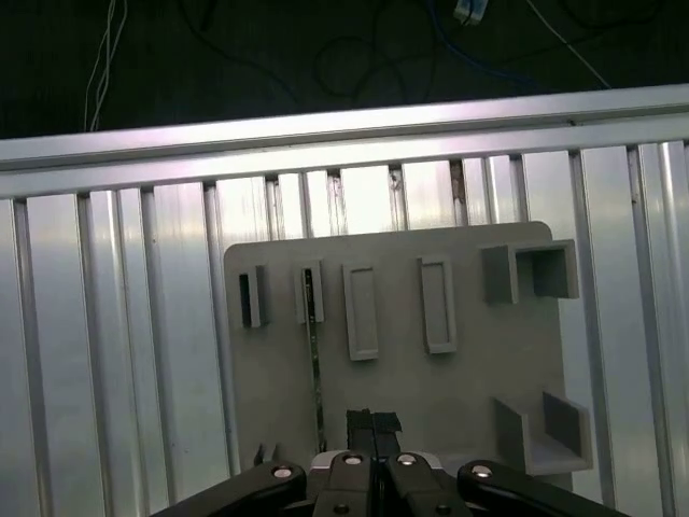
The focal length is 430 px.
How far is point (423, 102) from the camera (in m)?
1.12
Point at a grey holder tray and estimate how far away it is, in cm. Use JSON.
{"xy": [438, 320], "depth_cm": 25.8}
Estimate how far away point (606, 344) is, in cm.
27.7
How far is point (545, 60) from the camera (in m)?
1.13
